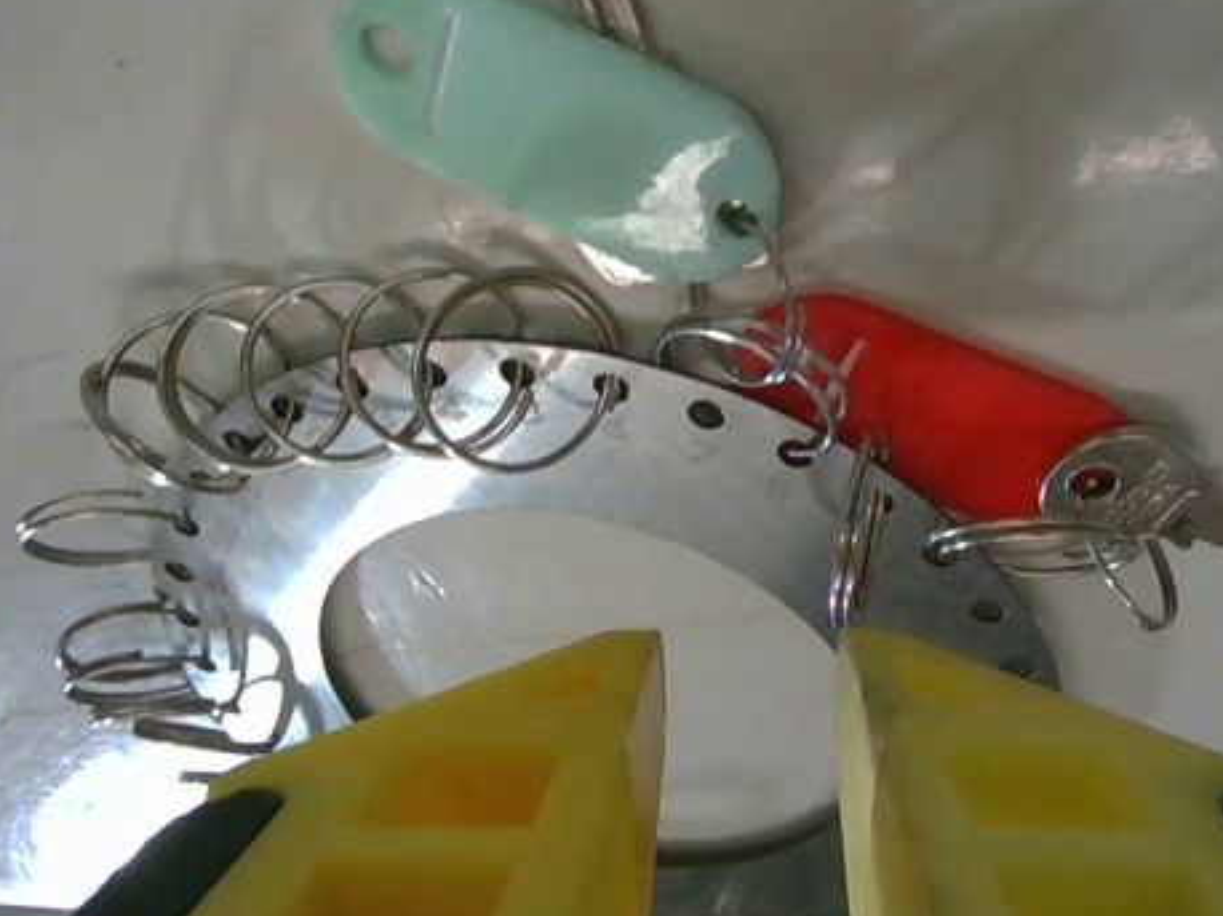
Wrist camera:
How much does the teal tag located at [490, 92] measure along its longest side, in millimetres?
49
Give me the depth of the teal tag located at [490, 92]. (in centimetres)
10.6
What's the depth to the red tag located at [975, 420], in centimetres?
11.9
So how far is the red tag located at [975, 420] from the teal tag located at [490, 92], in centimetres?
6.4
